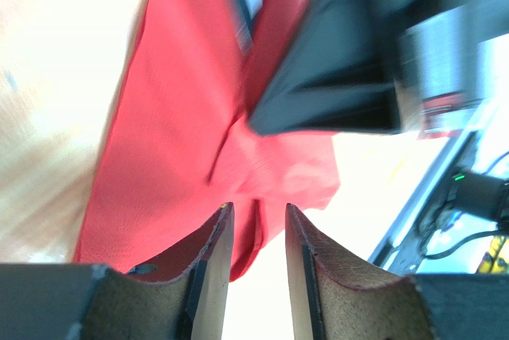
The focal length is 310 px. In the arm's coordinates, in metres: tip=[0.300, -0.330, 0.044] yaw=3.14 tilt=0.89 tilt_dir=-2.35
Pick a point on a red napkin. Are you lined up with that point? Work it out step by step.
Red napkin: pixel (188, 162)
Spot straight below the gripper: (218, 192)
Error right in the image ≈ -0.018 m
Error up in the image ≈ 0.020 m
Image right, in the arm's axes = (cos(yaw), sin(yaw)) = (cos(3.14), sin(3.14)) = (-1.000, 0.002)
Image up, in the arm's axes = (-sin(yaw), cos(yaw)) = (-0.002, -1.000)
Move = error right × image right + error up × image up = -0.018 × (-1.000, 0.002) + 0.020 × (-0.002, -1.000) = (0.018, -0.020) m
Goal = tip + move = (0.300, -0.330) + (0.018, -0.020) = (0.318, -0.350) m
Length of the move = √(0.018² + (-0.020)²) = 0.027 m
Lined up (within 0.02 m)? 0.027 ≥ 0.02, so no
